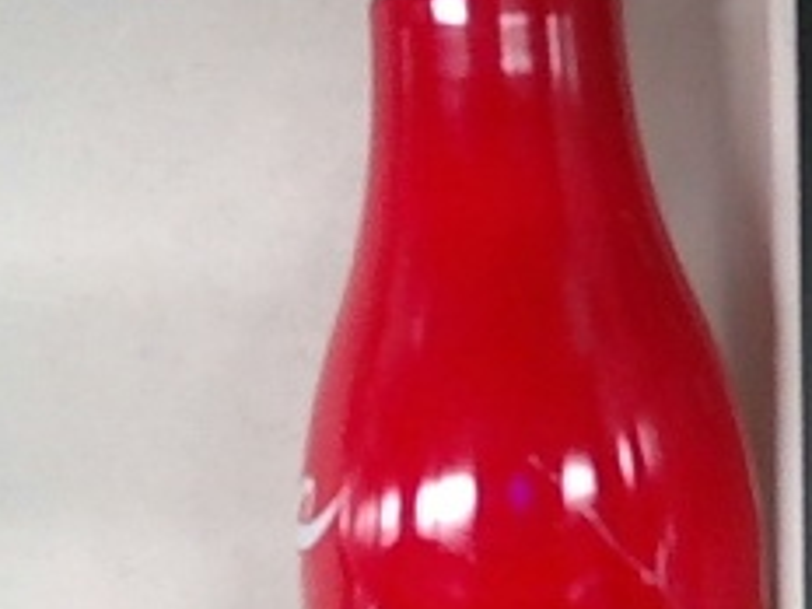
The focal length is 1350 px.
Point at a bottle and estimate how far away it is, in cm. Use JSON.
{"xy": [526, 512], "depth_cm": 14.1}
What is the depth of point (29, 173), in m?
0.187
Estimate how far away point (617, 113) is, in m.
0.151
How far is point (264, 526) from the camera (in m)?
0.190
